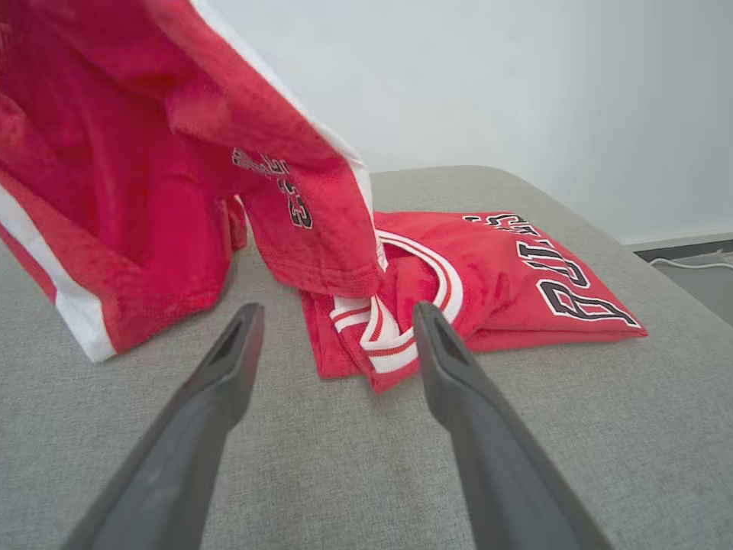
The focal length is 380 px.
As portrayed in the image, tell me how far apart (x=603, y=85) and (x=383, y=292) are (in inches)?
26.30

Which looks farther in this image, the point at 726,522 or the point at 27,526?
the point at 726,522

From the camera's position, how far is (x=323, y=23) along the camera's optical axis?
0.505 meters

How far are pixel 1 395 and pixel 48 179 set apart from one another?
12.7cm

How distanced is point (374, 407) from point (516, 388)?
3.34 inches

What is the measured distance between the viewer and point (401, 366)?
186 millimetres

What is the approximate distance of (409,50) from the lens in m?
0.548

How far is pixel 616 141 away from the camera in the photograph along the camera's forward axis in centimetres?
71.5

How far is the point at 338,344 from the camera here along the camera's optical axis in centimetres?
21.7

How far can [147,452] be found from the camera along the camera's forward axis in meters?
0.060

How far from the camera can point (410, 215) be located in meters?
0.310

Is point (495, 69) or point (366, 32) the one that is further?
point (495, 69)

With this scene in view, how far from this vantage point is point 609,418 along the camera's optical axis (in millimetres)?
211

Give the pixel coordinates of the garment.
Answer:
(114,153)

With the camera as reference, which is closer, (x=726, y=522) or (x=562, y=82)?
(x=726, y=522)

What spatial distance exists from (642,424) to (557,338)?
0.062 metres

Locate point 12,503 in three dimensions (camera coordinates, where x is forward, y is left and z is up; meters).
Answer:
(0.158, 0.165, -0.107)

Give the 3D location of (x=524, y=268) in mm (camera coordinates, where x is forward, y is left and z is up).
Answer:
(238, -98, 4)
